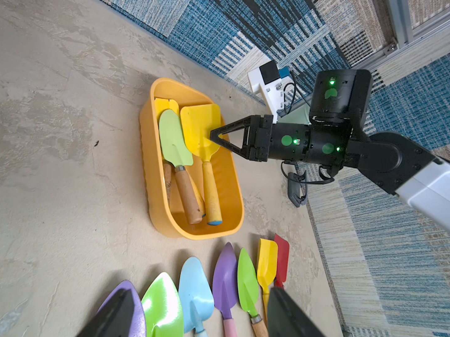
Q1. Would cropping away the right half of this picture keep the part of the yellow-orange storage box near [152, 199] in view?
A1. Yes

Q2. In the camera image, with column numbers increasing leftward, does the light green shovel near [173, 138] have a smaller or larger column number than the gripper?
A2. Larger

